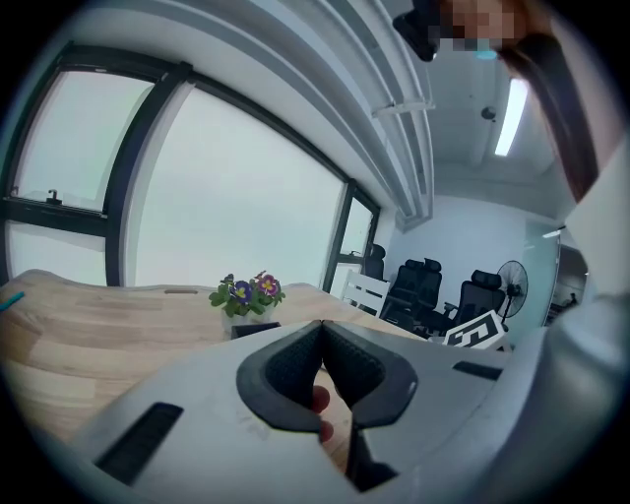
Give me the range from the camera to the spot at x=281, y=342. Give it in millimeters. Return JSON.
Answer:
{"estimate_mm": 76}
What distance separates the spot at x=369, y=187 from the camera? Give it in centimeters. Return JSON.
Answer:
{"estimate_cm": 161}
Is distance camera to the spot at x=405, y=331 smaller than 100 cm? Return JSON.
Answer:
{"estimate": true}
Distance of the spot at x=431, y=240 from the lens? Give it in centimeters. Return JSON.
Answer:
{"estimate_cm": 244}
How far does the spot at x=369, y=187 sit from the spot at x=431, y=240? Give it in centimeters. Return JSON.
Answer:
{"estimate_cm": 188}
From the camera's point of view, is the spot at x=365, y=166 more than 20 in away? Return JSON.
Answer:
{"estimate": true}
